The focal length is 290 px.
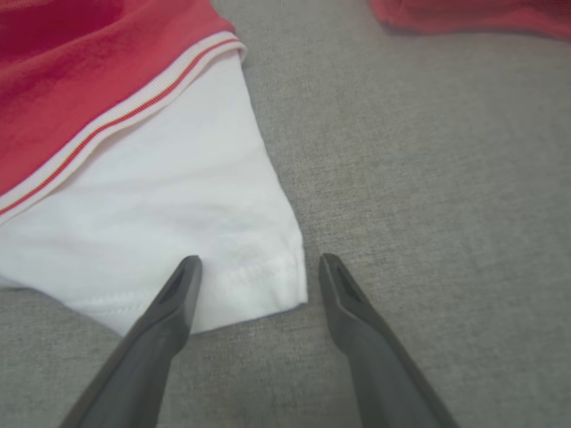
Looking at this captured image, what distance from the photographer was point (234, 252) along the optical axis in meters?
0.10

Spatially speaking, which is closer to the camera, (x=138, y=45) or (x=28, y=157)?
(x=28, y=157)

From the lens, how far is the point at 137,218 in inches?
4.07

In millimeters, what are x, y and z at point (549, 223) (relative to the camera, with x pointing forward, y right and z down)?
(94, 79, 3)

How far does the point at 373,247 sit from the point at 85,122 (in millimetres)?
130

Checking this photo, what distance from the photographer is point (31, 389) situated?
0.295ft

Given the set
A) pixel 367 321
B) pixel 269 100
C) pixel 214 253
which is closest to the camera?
pixel 367 321

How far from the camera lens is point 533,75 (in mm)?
116

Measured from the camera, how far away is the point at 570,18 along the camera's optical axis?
0.12 meters

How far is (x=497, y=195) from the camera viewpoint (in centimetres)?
9.9

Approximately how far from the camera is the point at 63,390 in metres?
0.09

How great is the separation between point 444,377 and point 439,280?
26 millimetres

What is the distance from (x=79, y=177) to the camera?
0.11m

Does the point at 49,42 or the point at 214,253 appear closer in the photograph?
the point at 214,253

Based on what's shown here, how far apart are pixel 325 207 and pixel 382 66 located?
0.07m

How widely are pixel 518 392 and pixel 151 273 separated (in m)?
0.11

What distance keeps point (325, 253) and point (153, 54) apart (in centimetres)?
12.6

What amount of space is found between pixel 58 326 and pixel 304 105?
0.411 feet

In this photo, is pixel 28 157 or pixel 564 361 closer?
pixel 564 361

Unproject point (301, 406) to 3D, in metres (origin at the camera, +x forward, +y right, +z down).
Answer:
(0.081, 0.004, 0.053)

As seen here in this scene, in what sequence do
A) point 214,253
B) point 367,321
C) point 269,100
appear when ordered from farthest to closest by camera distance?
point 269,100
point 214,253
point 367,321

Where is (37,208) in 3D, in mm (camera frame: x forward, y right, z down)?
(104, -96, -2)

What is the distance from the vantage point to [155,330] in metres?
0.07
